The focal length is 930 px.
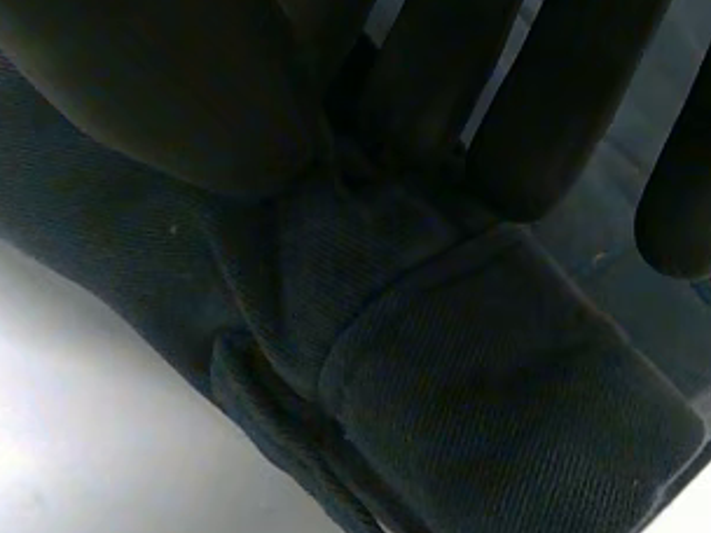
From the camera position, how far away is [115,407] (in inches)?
6.80

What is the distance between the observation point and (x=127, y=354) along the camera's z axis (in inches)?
7.10

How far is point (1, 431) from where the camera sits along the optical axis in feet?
0.535

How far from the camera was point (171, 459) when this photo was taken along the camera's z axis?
0.559 ft

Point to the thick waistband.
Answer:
[518,419]

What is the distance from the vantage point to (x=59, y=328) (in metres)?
0.178
